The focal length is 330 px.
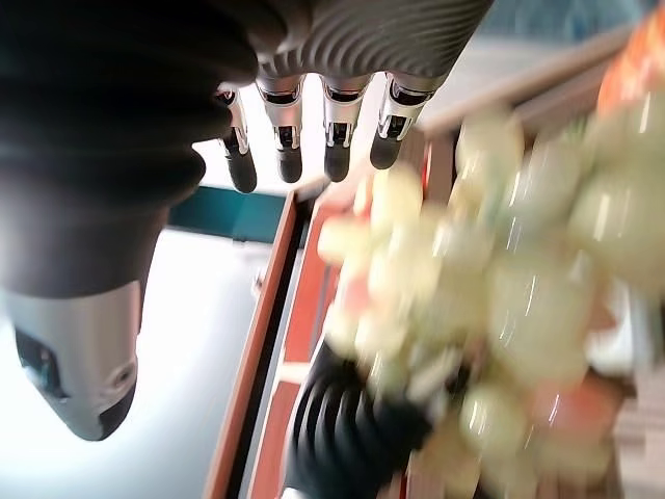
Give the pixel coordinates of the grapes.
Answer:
[488, 280]

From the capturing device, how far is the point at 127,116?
45mm

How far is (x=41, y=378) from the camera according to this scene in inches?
2.65

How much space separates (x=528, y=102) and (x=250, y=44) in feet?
2.01

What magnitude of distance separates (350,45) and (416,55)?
1.8cm

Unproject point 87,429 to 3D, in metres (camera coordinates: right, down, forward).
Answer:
(-0.055, 0.040, 0.080)

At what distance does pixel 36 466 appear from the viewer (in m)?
0.92

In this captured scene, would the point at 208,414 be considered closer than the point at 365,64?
No

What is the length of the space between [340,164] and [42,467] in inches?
48.90

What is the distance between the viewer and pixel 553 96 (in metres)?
0.48

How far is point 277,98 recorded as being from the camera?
0.13m

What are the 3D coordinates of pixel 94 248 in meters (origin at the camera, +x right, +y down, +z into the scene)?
(-0.037, -0.002, 0.055)

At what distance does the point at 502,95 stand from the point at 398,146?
504 mm

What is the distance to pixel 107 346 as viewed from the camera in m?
0.07

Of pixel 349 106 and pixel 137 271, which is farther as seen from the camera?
pixel 349 106

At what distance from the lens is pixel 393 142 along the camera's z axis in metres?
0.16

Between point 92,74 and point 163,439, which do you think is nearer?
point 92,74

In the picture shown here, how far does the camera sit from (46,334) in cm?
6.2
